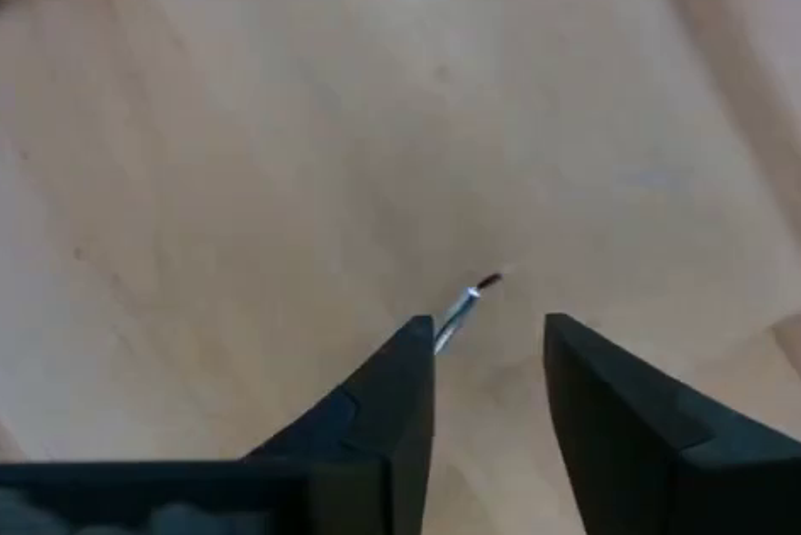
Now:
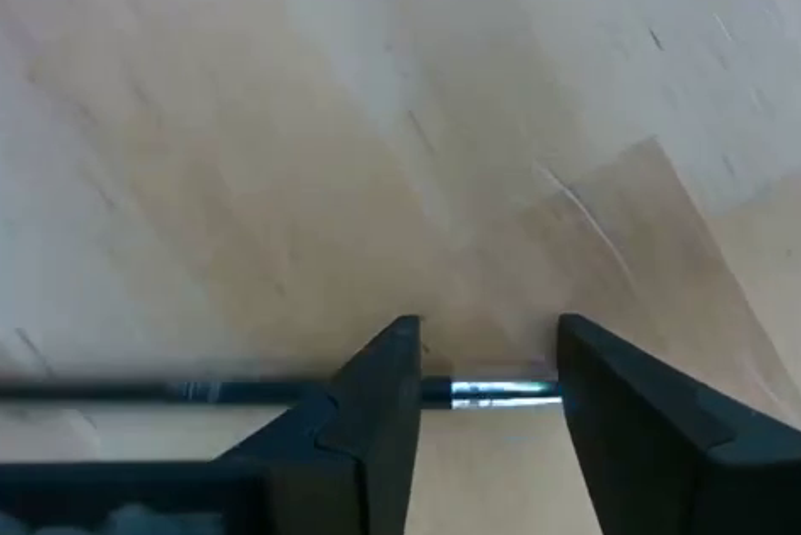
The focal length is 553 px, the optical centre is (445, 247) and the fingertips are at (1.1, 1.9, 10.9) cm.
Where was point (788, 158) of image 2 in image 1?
[712, 345]
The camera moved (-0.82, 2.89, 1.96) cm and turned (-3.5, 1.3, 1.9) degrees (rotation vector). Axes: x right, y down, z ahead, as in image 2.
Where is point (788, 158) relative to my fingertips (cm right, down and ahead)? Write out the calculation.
Same point in image 1: (712, 345)
Lens distortion: small
Without the rotation = (712, 345) rotated by (3.5, -1.3, -1.9) degrees = (697, 301)
Disparity in y = 301 - 158 = 143 px
Pixels from centre = 301 - 247 = 54 px
Depth = (focal length · move down - pixels from centre · move ahead) / disparity = (553 · 2.89 - 54 · 1.96) / 143 = (1598.17 - 105.84) / 143 = 1492.33 / 143 = 10.4 cm
Right of the camera = (x - centre x) · depth / focal length = (788 - 445) · 10.4 / 553 = 6.5 cm
Down from the camera = (y - centre y) · depth / focal length = (158 - 247) · 10.4 / 553 = -1.7 cm
From the fingertips = (right, down, depth) - fingertips = (6.5, -1.7, 10.4) - (1.1, 1.9, 10.9) = (5.4, -3.6, -0.5) cm
Is that point where the fingertips would close? no
